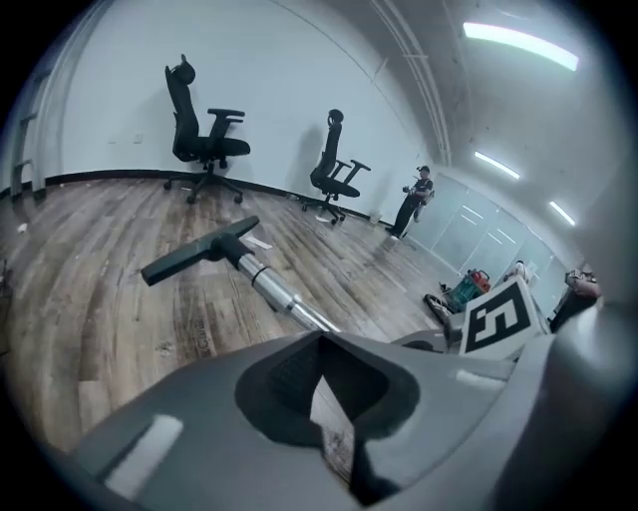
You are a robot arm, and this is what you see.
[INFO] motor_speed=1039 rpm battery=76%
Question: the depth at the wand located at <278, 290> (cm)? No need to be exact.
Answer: 17cm

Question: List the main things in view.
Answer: Two office chairs, metal tube with flat head, people, black-and-white marker, ladder-like frame, ceiling lights

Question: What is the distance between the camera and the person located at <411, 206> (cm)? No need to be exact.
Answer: 280cm

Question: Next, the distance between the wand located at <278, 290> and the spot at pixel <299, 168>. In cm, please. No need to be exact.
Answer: 210cm

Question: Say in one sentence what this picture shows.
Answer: A wide fisheye view from a gripper shows a metal tube with a flat dark head, like a vacuum cleaner's, above a wood-look floor in a room with office chairs and people.

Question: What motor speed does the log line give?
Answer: 1039 rpm

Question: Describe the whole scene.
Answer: The photo is a round fisheye view of a room with a wood-look floor, white walls and long bright ceiling lights. Two black office chairs stand near the wall, and a person in dark clothes stands beyond them. In front, a grey gripper is close to the camera, with a shiny tube ending in a flat dark head.

